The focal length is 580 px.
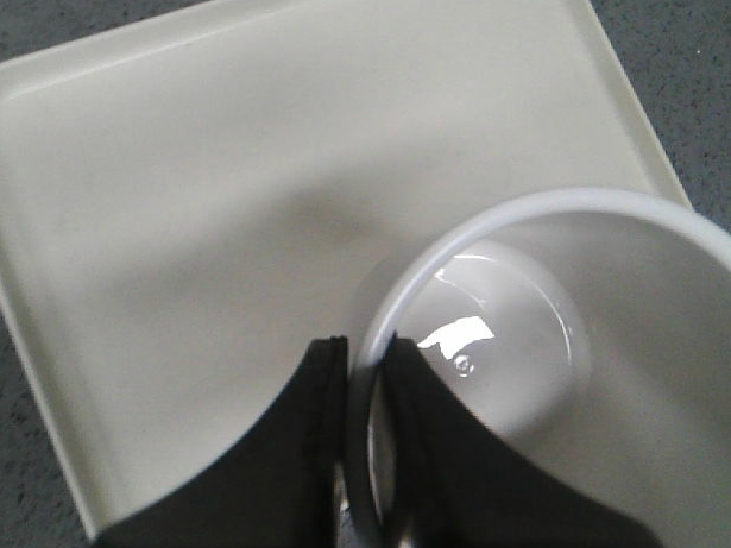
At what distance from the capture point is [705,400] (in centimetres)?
14.3

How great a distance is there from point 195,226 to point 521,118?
16.7 centimetres

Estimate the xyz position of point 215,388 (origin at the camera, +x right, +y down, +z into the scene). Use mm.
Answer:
(-61, 46, 242)

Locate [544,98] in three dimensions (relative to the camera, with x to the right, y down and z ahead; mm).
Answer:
(91, -90, 296)

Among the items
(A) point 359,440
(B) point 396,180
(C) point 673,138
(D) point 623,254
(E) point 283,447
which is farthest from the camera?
(C) point 673,138

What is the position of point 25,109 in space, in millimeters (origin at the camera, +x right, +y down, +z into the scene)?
(-138, -66, 236)

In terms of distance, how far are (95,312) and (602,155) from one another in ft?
0.817

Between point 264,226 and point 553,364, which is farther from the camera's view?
point 264,226

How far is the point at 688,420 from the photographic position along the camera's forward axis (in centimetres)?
14.7

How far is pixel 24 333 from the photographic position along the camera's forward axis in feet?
0.735

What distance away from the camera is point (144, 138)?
0.246 meters

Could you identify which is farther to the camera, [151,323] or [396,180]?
[396,180]

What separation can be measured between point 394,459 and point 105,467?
195 mm

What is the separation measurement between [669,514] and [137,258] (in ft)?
0.663

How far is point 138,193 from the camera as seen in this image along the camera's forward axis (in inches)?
9.59

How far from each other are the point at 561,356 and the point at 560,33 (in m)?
0.199

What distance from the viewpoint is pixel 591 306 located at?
0.165 metres

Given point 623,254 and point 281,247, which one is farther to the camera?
point 281,247

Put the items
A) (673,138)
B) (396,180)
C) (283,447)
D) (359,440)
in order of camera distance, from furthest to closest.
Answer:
(673,138)
(396,180)
(359,440)
(283,447)

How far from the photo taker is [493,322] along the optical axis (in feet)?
0.567

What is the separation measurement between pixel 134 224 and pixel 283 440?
191 millimetres

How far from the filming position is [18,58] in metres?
0.230

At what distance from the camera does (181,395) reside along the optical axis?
239 millimetres
